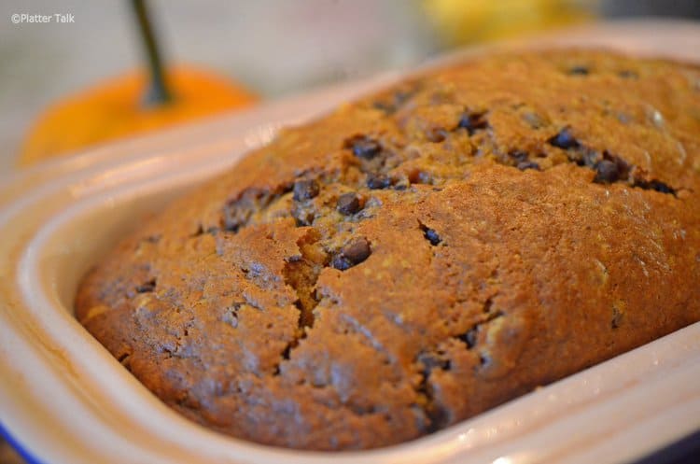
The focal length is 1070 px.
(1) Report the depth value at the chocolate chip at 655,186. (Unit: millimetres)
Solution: Depth: 286 mm.
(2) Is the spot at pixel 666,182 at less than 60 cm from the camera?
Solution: Yes.
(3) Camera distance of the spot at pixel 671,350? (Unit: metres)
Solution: Close to 0.253 m.
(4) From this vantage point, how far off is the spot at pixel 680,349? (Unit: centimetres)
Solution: Close to 25.3 cm.
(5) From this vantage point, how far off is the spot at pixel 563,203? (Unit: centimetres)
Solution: That's 27.6 cm.
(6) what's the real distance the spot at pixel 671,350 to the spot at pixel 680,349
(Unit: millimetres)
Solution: Around 2 mm, point to point.
